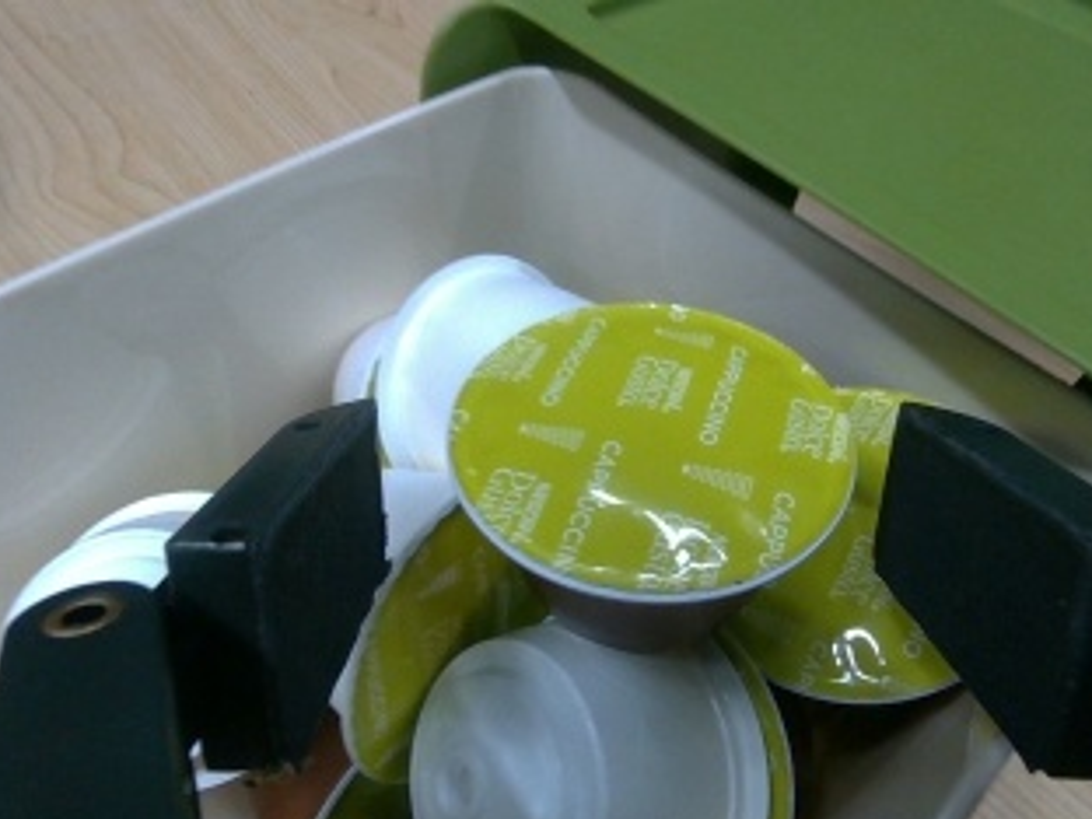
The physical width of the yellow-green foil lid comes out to 47 mm.
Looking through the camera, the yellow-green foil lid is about 97 mm away.
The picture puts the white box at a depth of 132 mm.
